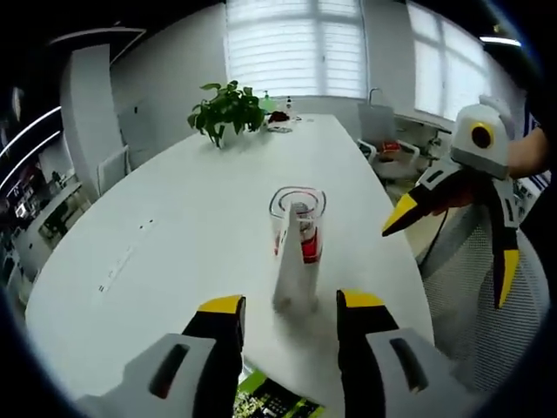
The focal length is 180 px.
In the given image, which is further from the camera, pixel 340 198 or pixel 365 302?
pixel 340 198

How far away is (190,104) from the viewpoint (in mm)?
2040

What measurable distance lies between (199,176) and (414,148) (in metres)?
1.764

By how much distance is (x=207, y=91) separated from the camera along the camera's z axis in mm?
1940

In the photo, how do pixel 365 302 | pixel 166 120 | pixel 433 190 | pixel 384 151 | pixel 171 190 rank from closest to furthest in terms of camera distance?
pixel 365 302
pixel 433 190
pixel 171 190
pixel 384 151
pixel 166 120

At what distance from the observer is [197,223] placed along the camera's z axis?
38.3 cm

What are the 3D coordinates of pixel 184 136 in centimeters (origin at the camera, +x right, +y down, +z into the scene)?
(-147.5, -108.0, 231.7)

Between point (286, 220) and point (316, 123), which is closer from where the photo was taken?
point (286, 220)

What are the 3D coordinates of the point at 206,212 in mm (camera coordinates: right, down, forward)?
(-182, 8, 416)

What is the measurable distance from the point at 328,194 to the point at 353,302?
0.373 metres

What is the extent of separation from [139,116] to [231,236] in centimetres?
329.2

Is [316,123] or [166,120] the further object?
[166,120]

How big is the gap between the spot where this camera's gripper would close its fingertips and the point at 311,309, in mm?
135

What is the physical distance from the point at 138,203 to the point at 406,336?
27.23 inches

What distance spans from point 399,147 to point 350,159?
119.3cm

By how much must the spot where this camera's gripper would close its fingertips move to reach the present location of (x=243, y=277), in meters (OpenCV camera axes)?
(-0.059, 0.057, 0.145)

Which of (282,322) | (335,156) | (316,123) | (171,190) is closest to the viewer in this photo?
(282,322)

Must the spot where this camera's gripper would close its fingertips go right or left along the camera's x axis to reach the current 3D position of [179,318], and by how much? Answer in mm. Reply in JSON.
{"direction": "left", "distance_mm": 150}

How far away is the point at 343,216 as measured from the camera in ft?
1.214

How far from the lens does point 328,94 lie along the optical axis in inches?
74.19

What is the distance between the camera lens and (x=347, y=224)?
13.81 inches

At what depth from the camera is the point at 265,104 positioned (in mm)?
1434

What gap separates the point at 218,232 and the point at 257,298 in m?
0.170

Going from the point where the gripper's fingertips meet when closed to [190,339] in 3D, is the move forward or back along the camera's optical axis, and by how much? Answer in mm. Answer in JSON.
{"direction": "back", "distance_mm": 68}

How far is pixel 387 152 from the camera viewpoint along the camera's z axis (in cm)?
140.4

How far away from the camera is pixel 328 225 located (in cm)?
35.2

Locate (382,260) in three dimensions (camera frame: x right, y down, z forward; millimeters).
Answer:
(169, 88, 270)
